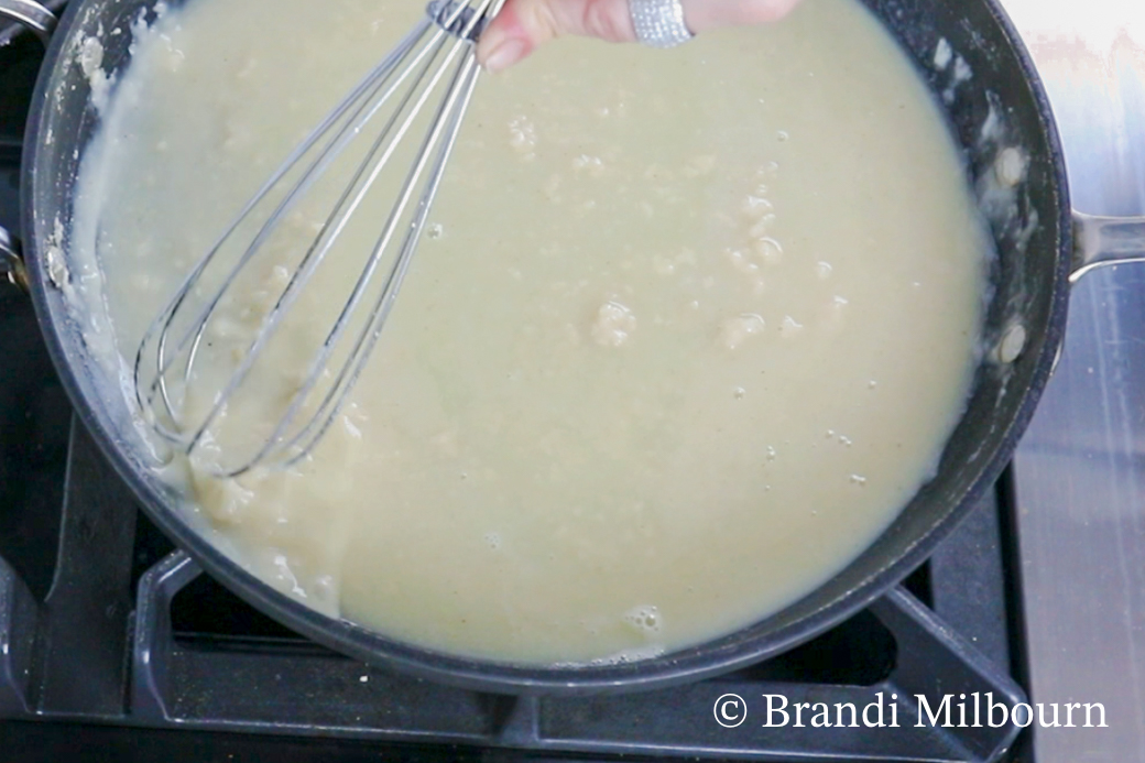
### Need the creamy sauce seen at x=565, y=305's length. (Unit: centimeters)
27.1

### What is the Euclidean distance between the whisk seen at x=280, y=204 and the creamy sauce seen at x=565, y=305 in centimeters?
9.0

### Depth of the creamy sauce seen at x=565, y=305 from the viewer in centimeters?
60.2

